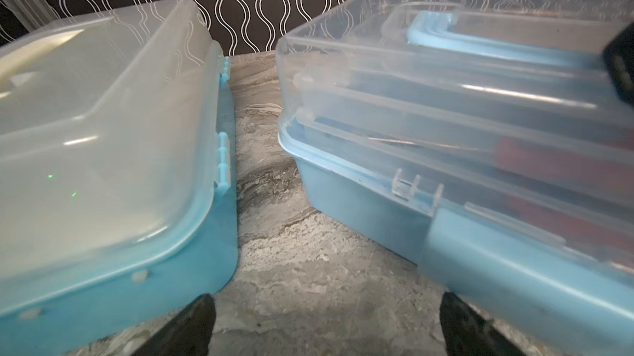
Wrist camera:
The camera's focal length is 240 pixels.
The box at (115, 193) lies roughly 9.1 cm from the fingertips.
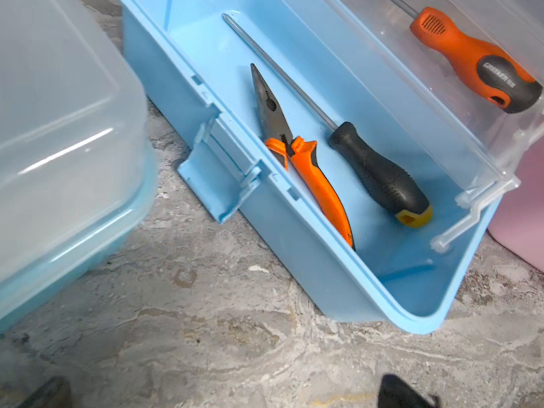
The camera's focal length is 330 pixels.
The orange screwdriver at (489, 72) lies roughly 24.1 cm from the fingertips.
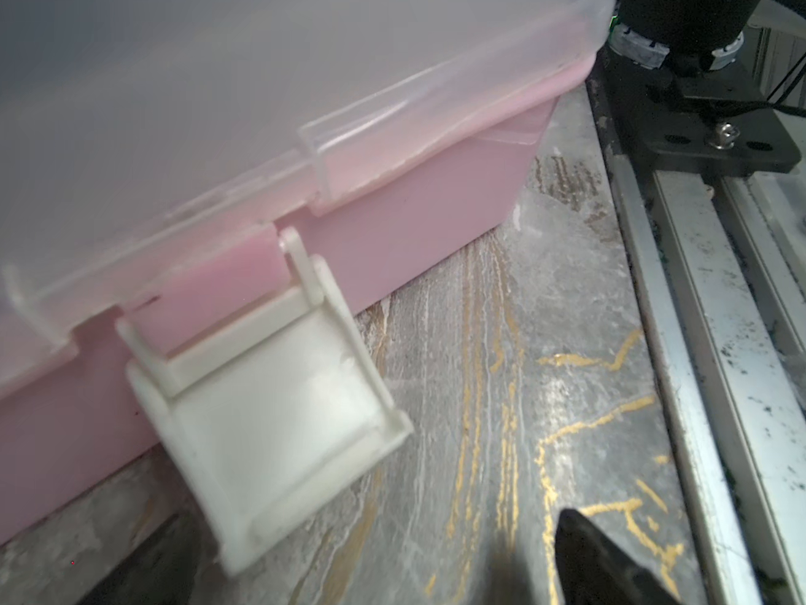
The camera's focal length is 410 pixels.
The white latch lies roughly 2.9 cm from the fingertips.
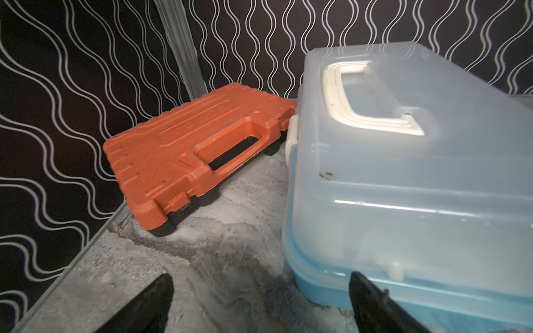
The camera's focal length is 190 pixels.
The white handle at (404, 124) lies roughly 12.4 cm from the fingertips.
